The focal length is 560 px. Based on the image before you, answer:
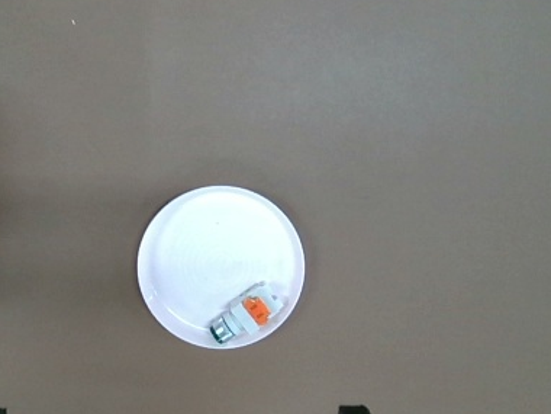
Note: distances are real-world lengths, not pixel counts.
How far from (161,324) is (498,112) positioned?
17.32 inches

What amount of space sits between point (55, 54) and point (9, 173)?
0.465 ft

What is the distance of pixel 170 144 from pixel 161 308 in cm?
18.3

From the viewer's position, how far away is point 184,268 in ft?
2.04

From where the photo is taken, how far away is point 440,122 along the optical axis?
0.63 meters

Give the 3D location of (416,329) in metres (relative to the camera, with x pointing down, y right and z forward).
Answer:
(0.140, 0.160, 0.663)

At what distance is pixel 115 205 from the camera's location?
61.4cm

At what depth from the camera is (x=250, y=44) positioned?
1.978ft

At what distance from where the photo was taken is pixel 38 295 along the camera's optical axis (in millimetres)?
621

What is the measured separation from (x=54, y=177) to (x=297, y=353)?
34.3 cm

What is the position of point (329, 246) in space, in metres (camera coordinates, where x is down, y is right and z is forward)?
(0.044, 0.060, 0.641)

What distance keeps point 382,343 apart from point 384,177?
19.1cm

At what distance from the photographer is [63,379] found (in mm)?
637

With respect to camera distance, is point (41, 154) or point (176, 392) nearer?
point (41, 154)

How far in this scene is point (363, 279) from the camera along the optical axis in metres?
0.65

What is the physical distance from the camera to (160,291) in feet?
2.04

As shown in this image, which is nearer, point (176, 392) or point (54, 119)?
point (54, 119)

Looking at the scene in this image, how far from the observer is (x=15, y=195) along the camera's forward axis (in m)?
0.60

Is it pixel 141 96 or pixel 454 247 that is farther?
pixel 454 247

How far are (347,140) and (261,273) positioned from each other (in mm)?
174

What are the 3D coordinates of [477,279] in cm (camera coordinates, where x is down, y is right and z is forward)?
(8.2, 22.6, 66.1)
